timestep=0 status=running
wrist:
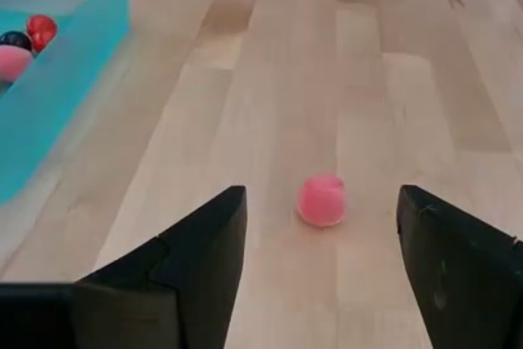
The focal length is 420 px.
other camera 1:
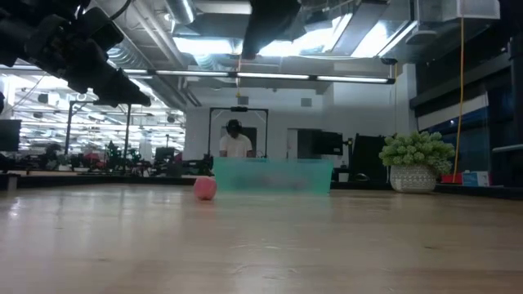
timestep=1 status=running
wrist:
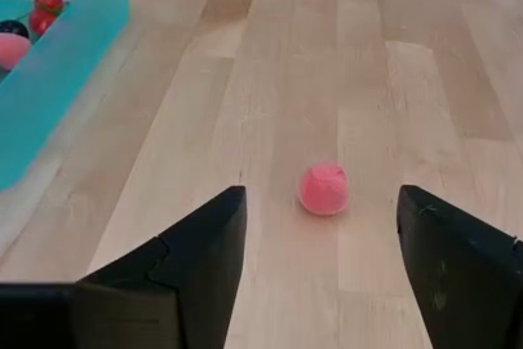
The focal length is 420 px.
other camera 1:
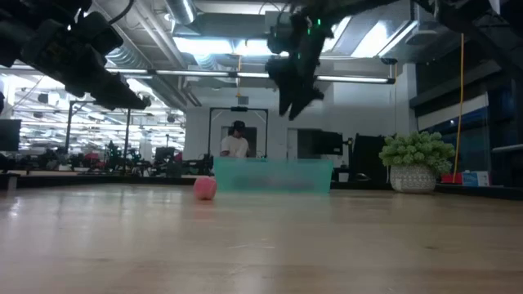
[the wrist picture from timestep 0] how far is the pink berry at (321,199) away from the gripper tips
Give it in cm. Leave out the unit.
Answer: 15.1
